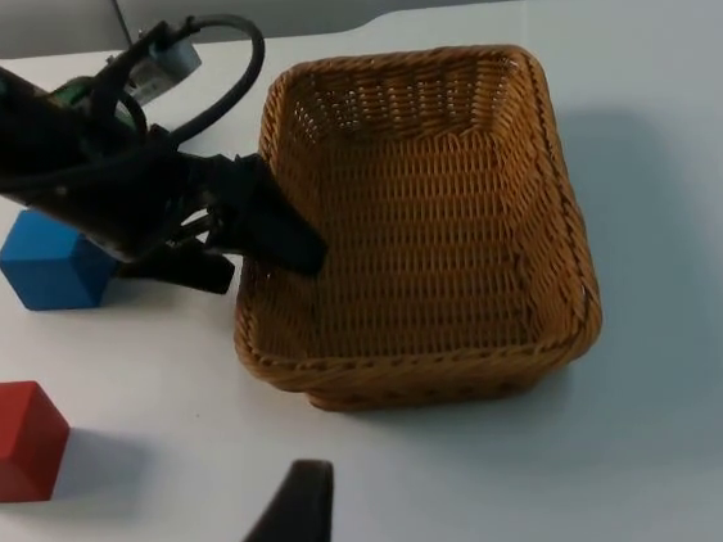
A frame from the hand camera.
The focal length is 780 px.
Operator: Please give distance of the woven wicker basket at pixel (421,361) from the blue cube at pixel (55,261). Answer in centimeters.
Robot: About 25.6 centimetres, straight-line.
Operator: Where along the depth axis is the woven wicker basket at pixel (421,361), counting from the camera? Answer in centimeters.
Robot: That's 39.9 centimetres.
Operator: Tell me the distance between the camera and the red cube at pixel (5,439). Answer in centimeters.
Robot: That's 41.1 centimetres.
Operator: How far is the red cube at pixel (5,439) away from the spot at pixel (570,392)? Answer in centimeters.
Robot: Roughly 31.1 centimetres.
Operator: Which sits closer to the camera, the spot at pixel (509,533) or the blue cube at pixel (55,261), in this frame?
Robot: The spot at pixel (509,533) is nearer the lens.
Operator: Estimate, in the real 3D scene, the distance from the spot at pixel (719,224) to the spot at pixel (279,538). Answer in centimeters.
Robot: They're about 51.4 centimetres apart.
